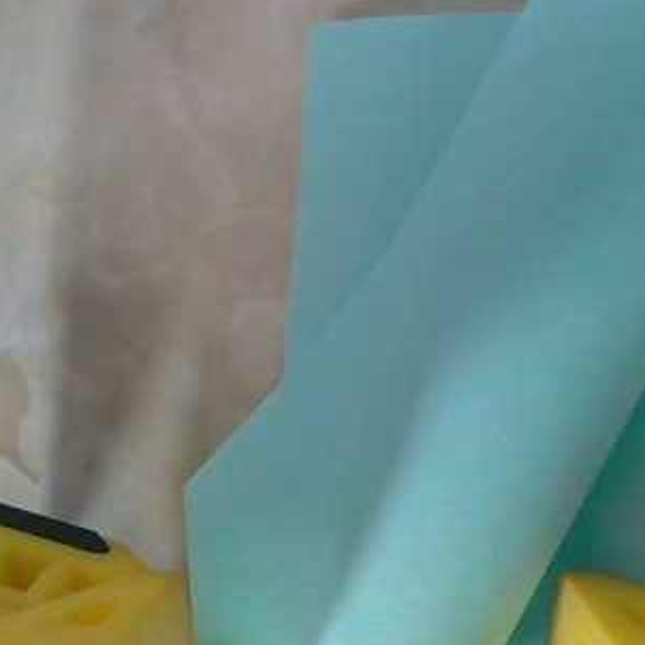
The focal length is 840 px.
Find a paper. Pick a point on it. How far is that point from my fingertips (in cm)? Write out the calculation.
Where the fingertips would meet: pixel (375, 614), depth ≈ 9.3 cm
Paper: pixel (381, 517), depth ≈ 9.3 cm
Ahead = object depth - fingertip depth = 9.3 - 9.3 = 0.0 cm
Right of the fingertips ≈ 0.1 cm
Down from the fingertips ≈ -1.1 cm
Distance = sqrt(ahead^2 + right^2 + down^2) = sqrt(0.0^2 + 0.1^2 + (-1.1)^2) = 1.1 cm
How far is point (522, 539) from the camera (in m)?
0.09
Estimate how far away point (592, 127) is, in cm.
8.0
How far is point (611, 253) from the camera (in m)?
0.08
